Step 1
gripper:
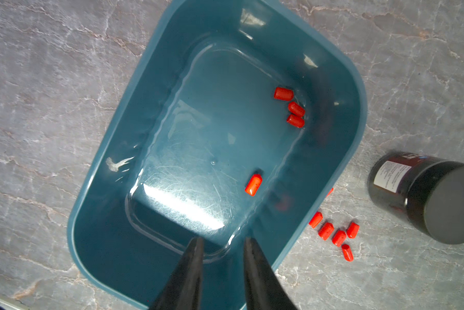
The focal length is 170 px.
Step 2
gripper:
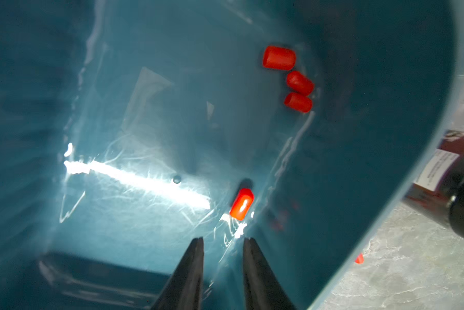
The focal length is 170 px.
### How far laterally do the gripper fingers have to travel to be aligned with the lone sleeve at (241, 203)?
Just about 0.6 inches to the right.

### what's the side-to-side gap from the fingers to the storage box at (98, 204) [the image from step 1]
Looks like 4.5 inches to the left.

